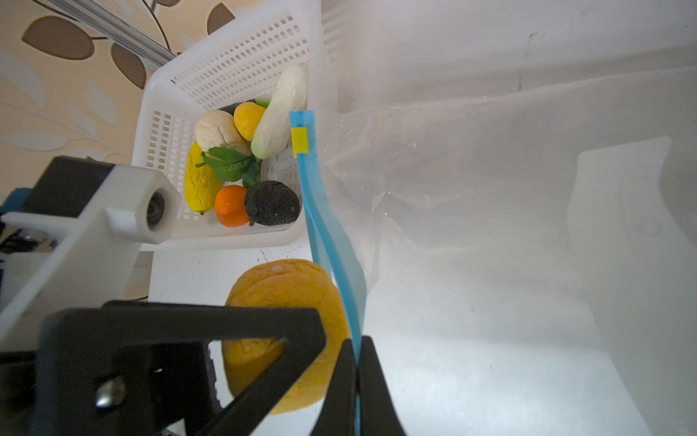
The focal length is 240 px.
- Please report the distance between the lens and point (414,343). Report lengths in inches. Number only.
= 10.1
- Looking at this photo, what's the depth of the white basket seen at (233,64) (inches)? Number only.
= 12.7
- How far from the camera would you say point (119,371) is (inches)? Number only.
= 2.8
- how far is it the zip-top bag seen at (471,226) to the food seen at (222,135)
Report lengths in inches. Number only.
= 13.8
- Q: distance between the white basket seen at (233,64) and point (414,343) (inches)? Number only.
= 15.3
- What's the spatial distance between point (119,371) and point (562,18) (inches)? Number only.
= 15.3
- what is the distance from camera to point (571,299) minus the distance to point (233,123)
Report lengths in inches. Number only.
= -6.5
